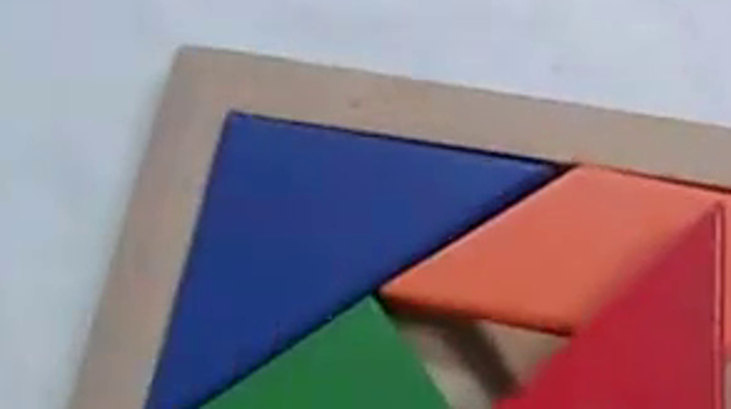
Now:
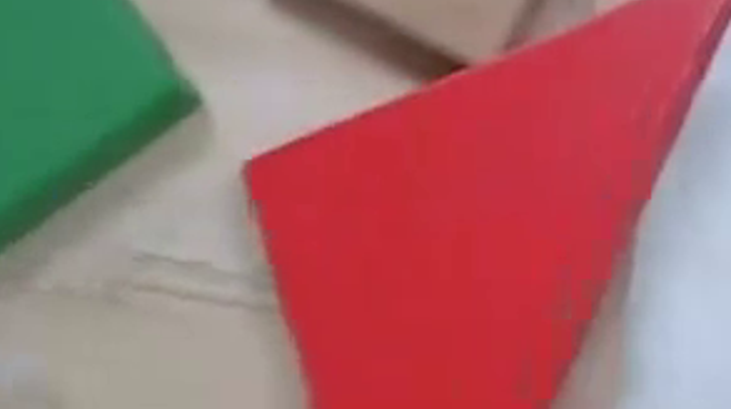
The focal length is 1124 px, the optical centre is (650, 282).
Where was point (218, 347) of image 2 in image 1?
out of view
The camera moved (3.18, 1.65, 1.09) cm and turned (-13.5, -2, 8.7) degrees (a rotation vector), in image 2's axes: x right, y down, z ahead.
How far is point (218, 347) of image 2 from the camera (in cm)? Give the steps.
Match in image 1: out of view, so can't triangulate
Estimated depth ≈ 15.8 cm
